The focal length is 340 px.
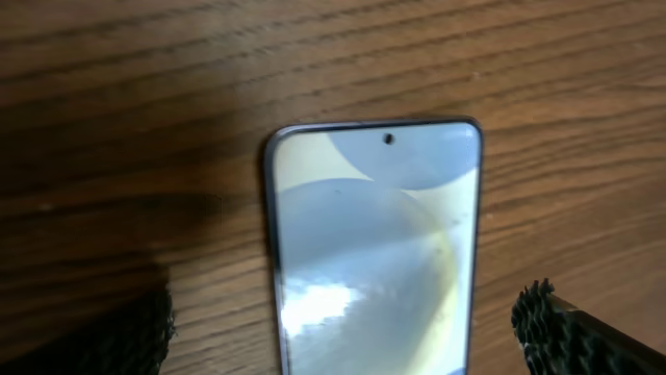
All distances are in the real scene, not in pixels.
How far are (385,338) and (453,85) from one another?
0.303 feet

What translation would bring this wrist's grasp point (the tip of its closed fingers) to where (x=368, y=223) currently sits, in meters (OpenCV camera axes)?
(0.012, -0.023, 0.012)

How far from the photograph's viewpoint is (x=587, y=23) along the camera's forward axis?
137 millimetres

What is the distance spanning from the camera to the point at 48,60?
0.08 meters

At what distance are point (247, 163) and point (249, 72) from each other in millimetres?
25

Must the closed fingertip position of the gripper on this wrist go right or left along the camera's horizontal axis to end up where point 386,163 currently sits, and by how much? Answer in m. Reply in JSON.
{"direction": "right", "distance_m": 0.017}

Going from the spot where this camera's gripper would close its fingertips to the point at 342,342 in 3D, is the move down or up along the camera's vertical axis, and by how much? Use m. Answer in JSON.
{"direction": "down", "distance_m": 0.018}

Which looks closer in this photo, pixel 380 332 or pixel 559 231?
pixel 380 332

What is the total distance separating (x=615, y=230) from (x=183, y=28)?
21.3cm

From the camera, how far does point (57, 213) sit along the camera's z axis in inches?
3.31

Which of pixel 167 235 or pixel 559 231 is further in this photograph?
pixel 559 231

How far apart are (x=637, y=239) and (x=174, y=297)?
228 mm

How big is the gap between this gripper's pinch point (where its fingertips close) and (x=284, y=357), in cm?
3.0

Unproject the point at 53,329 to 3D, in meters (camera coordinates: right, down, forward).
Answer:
(-0.074, 0.038, 0.089)

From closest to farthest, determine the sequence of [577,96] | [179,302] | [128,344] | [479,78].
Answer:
1. [128,344]
2. [179,302]
3. [479,78]
4. [577,96]

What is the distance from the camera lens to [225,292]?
4.10 inches

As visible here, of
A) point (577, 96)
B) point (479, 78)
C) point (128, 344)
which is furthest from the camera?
point (577, 96)

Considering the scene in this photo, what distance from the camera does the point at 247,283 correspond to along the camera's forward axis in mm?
106

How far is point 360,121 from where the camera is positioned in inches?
4.27

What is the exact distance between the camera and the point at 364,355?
4.65 inches

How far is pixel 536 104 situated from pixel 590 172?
0.166 ft

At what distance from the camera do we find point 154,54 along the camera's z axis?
0.279 feet

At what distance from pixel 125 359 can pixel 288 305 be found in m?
0.04

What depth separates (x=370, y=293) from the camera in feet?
0.37

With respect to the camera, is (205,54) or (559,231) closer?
(205,54)

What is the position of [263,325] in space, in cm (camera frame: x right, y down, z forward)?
(-2.3, 4.5, 11.1)

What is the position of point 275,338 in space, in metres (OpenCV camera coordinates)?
(-0.020, 0.050, 0.113)
